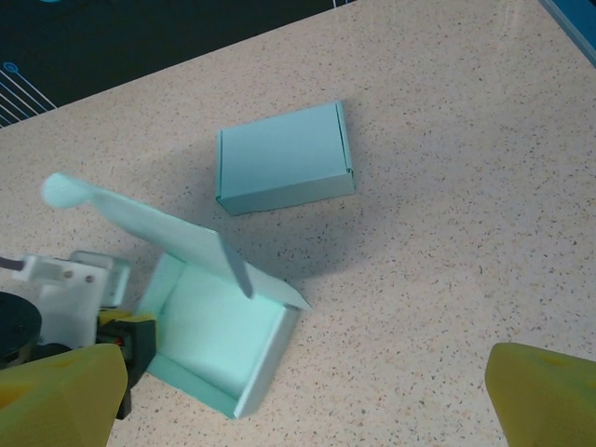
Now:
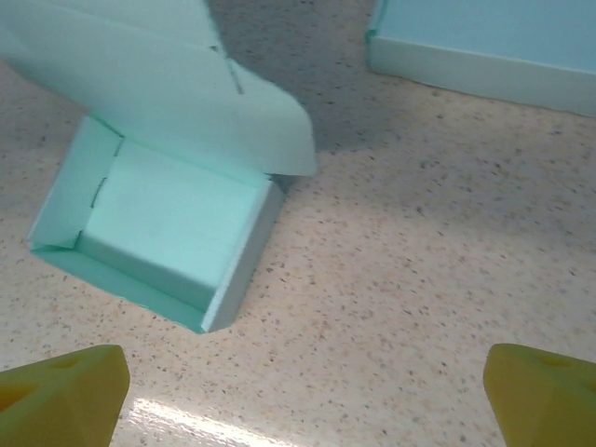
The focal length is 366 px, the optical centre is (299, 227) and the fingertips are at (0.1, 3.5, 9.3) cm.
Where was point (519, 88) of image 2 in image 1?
[309, 194]
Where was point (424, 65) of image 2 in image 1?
[255, 202]
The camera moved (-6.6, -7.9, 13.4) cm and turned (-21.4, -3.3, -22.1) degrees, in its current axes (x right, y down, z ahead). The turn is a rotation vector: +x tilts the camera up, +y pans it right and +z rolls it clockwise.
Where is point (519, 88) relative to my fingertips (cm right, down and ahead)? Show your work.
Match in image 1: (309, 194)
Lens distortion: small
With the camera's turn undone = (309, 194) rotated by (21.4, 3.3, 22.1) degrees = (373, 59)
Disparity in x = 373 - 519 = -146 px
Pixels from centre = 373 - 299 = 74 px
Depth = (focal length * move right - pixels from centre * move ahead) / disparity = (366 * (-6.6) - 74 * 13.4) / (-146) = (-2415.6 - 991.6) / (-146) = -3407.2 / (-146) = 23.3 cm
Right of the camera ≈ 14.2 cm
Down from the camera ≈ -9.0 cm
Offset = (right, down, depth) - fingertips = (14.2, -9.0, 23.3) - (0.1, 3.5, 9.3) = (14.1, -12.5, 14.0) cm
Between the fingers? no
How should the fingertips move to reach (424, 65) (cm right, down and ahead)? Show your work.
Match in image 1: (255, 202)
Lens distortion: small
With the camera's turn undone = (255, 202) rotated by (21.4, 3.3, 22.1) degrees = (314, 45)
Disparity in x = 314 - 424 = -110 px
Pixels from centre = 314 - 299 = 15 px
Depth = (focal length * move right - pixels from centre * move ahead) / disparity = (366 * (-6.6) - 15 * 13.4) / (-110) = (-2415.6 - 201) / (-110) = -2616.6 / (-110) = 23.8 cm
Right of the camera = (x - centre x) * depth / focal length = (424 - 299) * 23.8 / 366 = 8.1 cm
Down from the camera = (y - centre y) * depth / focal length = (65 - 227) * 23.8 / 366 = -10.5 cm
Offset = (right, down, depth) - fingertips = (8.1, -10.5, 23.8) - (0.1, 3.5, 9.3) = (8.0, -14.0, 14.5) cm
Between the fingers? no
